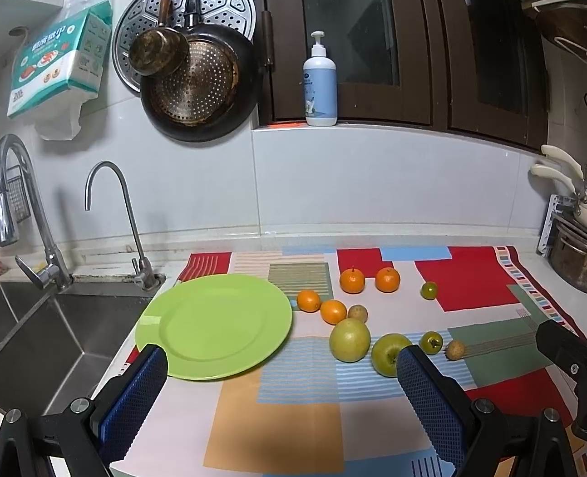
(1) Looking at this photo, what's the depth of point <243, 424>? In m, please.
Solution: roughly 0.226 m
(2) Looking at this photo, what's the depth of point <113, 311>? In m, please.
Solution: roughly 0.475 m
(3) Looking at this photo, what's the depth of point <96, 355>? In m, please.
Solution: roughly 0.540 m
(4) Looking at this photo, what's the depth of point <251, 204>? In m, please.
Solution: roughly 0.534 m
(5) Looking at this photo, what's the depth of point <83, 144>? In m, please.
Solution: roughly 0.467 m
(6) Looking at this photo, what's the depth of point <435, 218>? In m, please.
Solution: roughly 0.538 m
